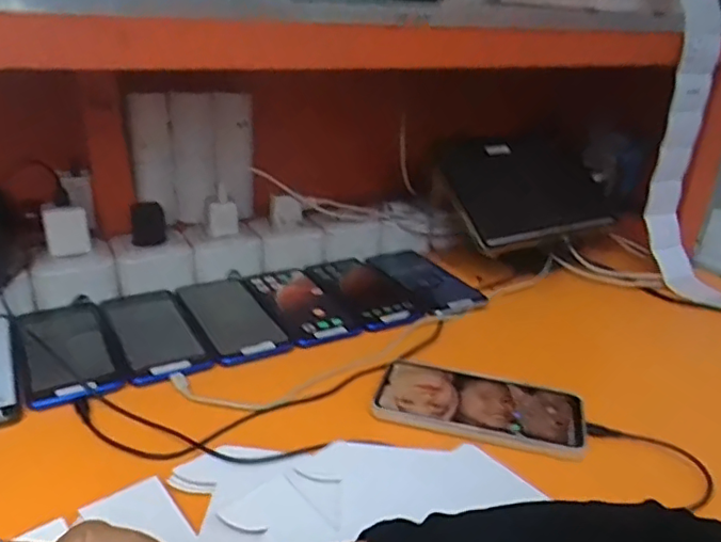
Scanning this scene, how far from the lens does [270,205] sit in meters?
0.757

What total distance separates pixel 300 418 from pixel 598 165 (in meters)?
0.668

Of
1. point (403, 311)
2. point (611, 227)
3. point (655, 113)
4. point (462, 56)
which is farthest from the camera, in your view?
point (462, 56)

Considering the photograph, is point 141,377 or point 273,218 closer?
point 141,377

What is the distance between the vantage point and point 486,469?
17.28 inches

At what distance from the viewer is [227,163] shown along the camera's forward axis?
77.3cm

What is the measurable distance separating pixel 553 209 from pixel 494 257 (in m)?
0.127

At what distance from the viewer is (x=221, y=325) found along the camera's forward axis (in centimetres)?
61.0

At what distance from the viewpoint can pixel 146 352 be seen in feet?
1.825

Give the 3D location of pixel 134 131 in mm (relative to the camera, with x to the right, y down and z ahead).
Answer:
(-262, -161, 708)

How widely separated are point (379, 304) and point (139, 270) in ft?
0.874

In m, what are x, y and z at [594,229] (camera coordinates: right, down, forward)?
(0.323, -0.057, 0.841)

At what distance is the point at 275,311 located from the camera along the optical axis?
644 millimetres

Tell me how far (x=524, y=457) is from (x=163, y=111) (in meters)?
0.551

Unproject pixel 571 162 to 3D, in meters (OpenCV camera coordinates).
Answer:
(0.287, -0.147, 0.832)

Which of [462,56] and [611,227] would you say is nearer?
[611,227]

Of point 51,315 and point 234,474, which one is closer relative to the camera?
point 234,474

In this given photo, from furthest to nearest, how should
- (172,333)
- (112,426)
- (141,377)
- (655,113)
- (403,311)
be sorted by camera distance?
(655,113)
(403,311)
(172,333)
(141,377)
(112,426)

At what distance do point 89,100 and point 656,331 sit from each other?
0.739m

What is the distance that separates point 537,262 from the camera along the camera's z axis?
0.847 meters

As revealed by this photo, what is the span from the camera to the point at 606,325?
2.784ft

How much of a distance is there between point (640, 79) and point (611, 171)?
0.870 ft

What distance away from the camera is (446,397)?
20.21 inches
